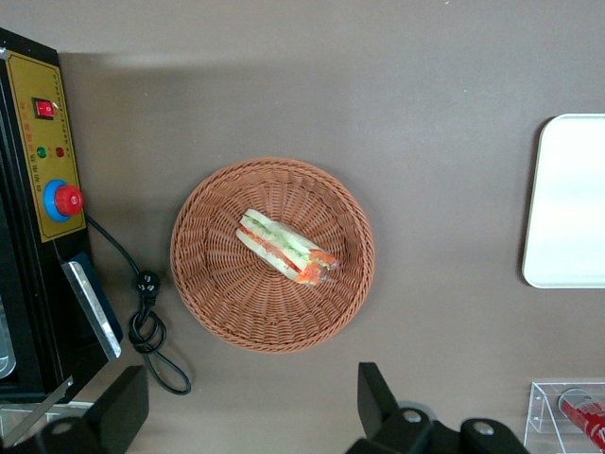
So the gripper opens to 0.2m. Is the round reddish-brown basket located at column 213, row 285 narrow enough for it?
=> no
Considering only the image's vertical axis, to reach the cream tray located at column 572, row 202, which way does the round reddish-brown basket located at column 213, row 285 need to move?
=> up
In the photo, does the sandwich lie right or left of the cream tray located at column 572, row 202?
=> left
